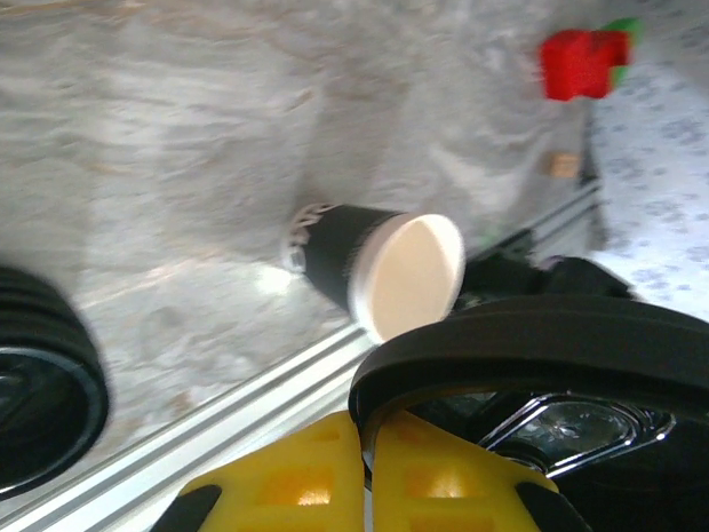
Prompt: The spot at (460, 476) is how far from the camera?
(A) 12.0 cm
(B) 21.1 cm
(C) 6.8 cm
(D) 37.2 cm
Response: (C) 6.8 cm

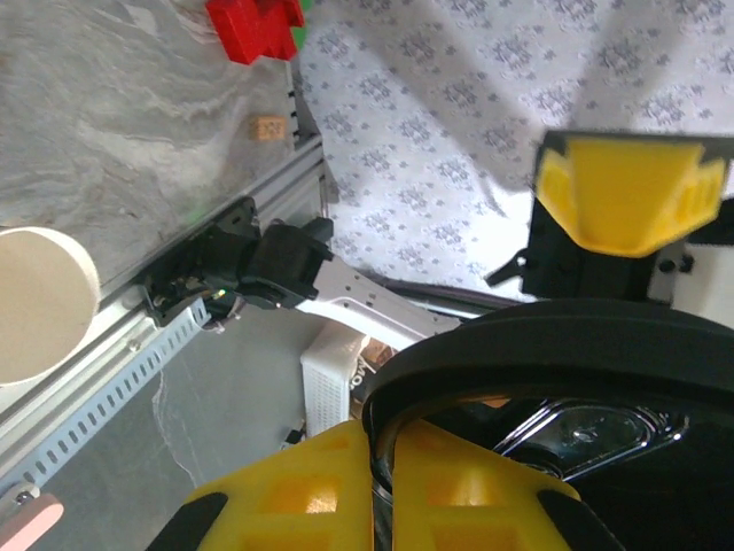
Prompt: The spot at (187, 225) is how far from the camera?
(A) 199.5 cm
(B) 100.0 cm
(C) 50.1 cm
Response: (C) 50.1 cm

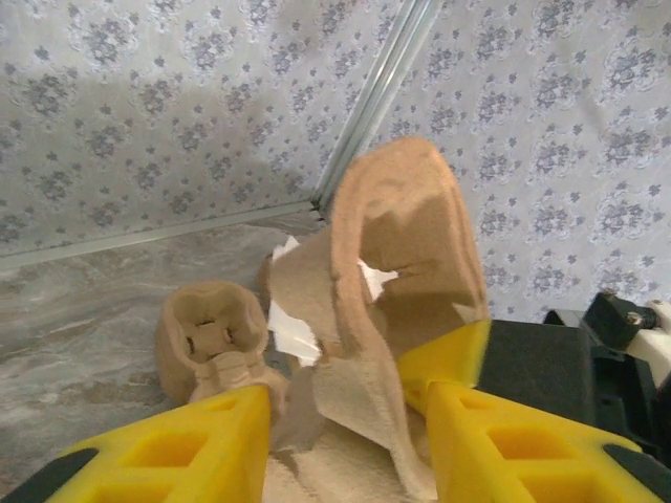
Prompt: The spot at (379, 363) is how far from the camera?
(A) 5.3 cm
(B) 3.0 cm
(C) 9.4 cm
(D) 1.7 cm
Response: (C) 9.4 cm

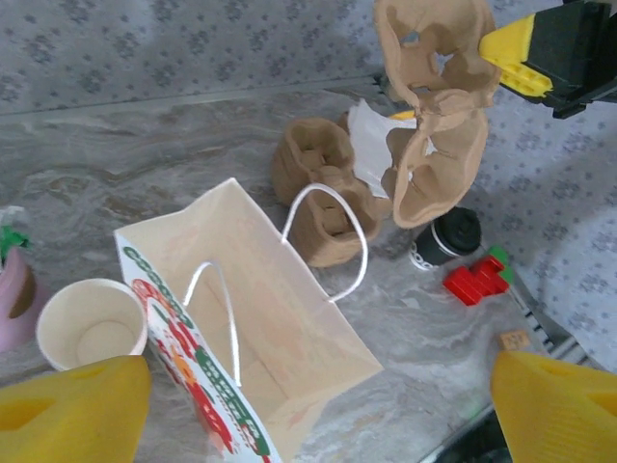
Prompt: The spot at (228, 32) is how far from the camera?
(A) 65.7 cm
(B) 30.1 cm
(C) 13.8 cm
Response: (A) 65.7 cm

